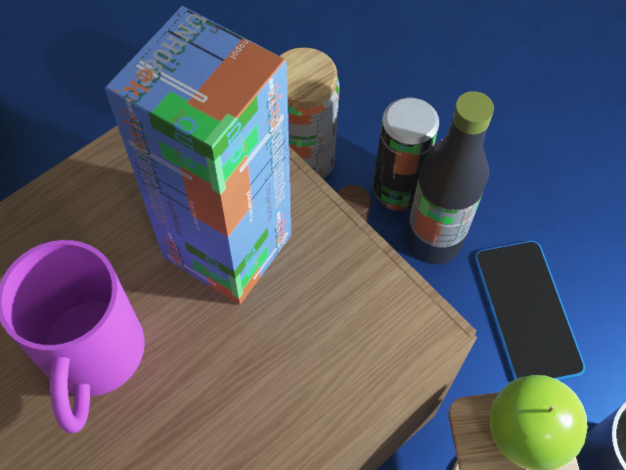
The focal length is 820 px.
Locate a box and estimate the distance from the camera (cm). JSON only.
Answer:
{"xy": [208, 149], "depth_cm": 41.7}

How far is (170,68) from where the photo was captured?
0.436m

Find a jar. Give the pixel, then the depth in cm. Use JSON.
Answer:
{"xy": [312, 107], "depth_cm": 76.3}

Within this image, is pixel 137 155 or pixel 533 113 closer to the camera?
pixel 137 155

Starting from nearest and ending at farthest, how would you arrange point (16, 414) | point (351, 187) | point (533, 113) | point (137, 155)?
point (137, 155) < point (16, 414) < point (351, 187) < point (533, 113)

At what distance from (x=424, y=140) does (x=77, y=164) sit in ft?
1.020

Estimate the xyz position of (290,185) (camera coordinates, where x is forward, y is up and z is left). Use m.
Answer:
(0.643, 0.039, 0.017)

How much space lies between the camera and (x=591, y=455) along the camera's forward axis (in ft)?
2.315

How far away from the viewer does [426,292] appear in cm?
60.2

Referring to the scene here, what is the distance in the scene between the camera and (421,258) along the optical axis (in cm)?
84.5

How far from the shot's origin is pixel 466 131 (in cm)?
66.3

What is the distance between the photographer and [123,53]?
96.9cm

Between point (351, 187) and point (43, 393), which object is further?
point (351, 187)

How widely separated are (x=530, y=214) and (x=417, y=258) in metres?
0.134

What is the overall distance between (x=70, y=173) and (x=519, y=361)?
0.448 metres

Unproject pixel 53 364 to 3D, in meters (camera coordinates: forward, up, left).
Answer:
(0.489, -0.077, 0.154)

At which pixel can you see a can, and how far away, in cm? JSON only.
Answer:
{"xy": [403, 151], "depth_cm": 77.2}

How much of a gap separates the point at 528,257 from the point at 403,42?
30.8cm

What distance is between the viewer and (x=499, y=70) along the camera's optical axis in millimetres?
964

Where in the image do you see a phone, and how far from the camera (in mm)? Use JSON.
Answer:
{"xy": [528, 311], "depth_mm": 816}

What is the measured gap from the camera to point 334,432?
555 millimetres
